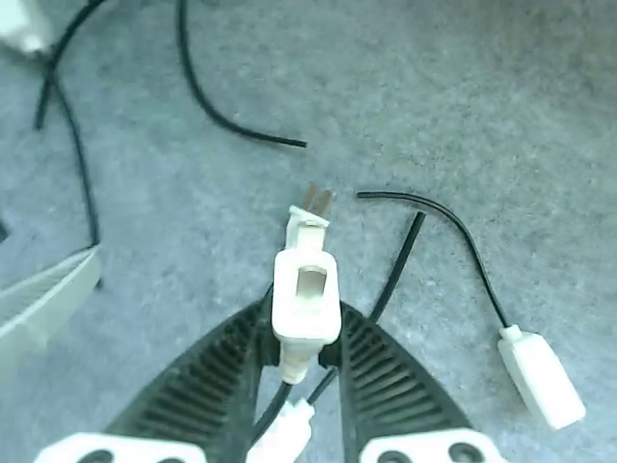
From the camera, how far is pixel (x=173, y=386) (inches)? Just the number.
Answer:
3.5
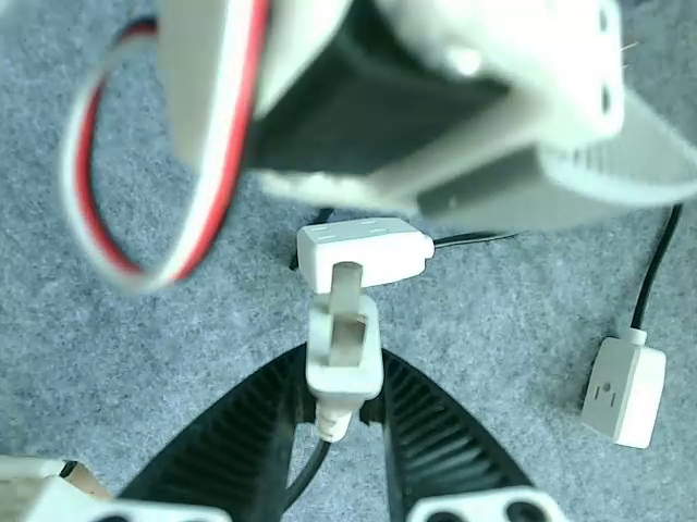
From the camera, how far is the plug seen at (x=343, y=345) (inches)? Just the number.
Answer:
3.9
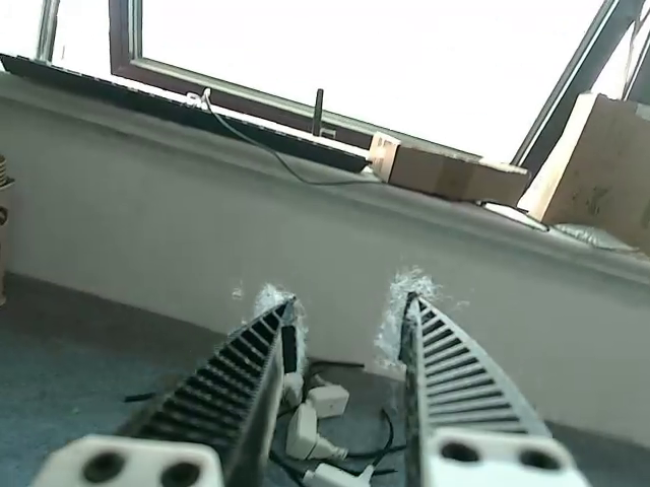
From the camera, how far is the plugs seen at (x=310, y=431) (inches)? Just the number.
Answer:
17.3
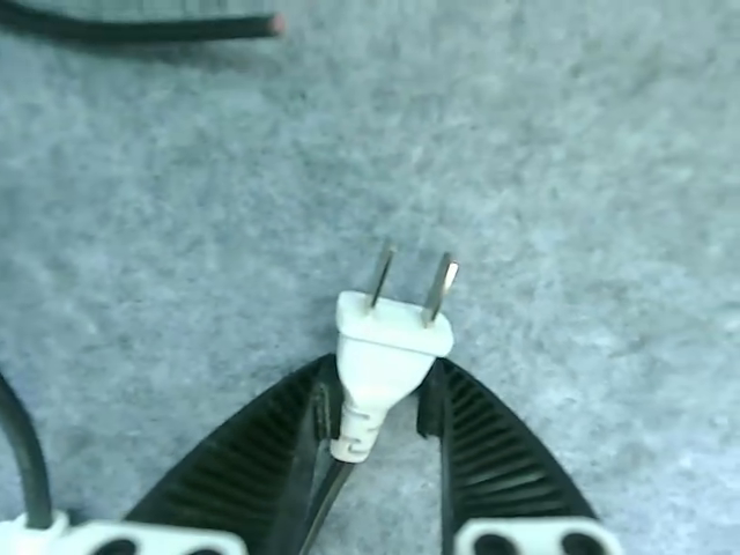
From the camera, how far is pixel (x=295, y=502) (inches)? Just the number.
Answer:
3.7
